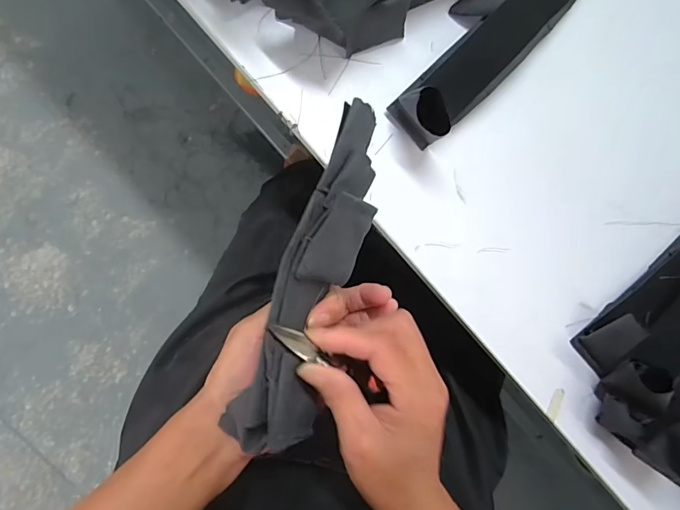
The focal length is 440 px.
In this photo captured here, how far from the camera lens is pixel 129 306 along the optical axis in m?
1.09

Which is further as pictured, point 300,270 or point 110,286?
point 110,286

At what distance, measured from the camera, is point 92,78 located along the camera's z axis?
105.7 centimetres

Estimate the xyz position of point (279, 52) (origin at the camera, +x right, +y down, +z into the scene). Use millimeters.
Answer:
(-48, -160, 348)

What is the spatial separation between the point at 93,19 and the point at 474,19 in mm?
1027

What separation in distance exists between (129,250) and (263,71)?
87.2 centimetres

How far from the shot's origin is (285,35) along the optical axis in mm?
349

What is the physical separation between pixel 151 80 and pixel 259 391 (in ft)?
3.41

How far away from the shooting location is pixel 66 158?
1.06 metres

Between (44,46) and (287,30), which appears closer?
(287,30)

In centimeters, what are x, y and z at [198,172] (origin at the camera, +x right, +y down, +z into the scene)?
(-35.3, -20.4, 109.5)

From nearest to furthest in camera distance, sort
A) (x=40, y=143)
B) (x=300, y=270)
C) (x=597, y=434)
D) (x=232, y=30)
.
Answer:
(x=300, y=270)
(x=232, y=30)
(x=597, y=434)
(x=40, y=143)

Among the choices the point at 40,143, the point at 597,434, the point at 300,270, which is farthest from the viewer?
the point at 40,143

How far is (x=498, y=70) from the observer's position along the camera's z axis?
0.35m

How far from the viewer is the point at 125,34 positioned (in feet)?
3.37

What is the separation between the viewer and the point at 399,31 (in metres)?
0.35

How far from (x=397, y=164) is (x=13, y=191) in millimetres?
1084

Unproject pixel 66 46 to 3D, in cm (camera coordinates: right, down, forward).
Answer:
(-65.5, -50.1, 105.4)

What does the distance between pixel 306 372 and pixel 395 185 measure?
0.601 ft

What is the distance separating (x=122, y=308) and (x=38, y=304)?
195 millimetres

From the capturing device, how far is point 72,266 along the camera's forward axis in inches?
42.30

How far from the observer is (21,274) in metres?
1.06
